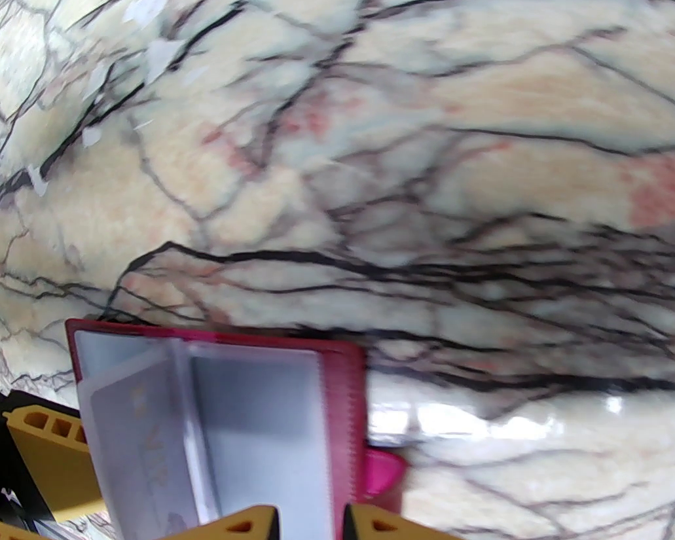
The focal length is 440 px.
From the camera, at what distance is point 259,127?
152 millimetres

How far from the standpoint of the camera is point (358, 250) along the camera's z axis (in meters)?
0.144

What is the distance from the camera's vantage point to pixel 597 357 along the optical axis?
0.120 meters

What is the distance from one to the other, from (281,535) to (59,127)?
0.768 feet

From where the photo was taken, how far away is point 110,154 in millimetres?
181

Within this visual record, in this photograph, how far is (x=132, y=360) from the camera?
143mm

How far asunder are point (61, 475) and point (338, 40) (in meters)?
0.195

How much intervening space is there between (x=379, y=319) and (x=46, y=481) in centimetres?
15.0

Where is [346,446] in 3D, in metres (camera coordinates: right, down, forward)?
(0.004, 0.062, 0.145)

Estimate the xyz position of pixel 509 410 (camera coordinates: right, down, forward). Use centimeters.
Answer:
(5.7, 4.6, 13.2)

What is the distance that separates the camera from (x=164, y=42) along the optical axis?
164mm

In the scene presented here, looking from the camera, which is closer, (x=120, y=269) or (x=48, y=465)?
(x=48, y=465)

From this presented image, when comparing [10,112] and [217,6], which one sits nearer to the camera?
[217,6]

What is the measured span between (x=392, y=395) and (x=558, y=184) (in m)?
0.088

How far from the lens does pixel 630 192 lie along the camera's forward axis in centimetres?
11.1

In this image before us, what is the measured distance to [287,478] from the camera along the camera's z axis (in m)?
0.154
